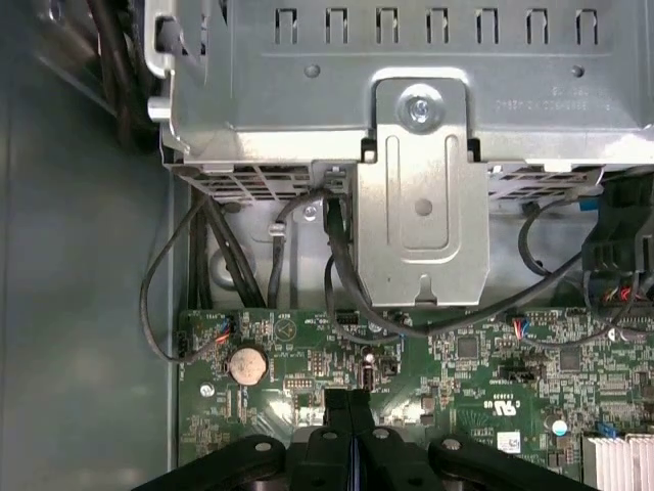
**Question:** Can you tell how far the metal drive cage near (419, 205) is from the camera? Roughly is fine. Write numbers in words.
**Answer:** one hundred forty-nine millimetres

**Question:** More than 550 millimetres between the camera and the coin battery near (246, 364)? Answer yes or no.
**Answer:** no

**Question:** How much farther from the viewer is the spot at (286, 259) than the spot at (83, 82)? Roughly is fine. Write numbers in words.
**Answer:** one hundred five millimetres

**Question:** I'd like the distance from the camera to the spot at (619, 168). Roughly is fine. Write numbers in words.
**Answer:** one hundred sixty-one millimetres

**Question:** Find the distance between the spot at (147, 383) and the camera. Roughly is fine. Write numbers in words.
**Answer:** one hundred ninety-four millimetres

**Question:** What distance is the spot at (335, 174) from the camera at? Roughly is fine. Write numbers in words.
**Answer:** one hundred sixty-five millimetres

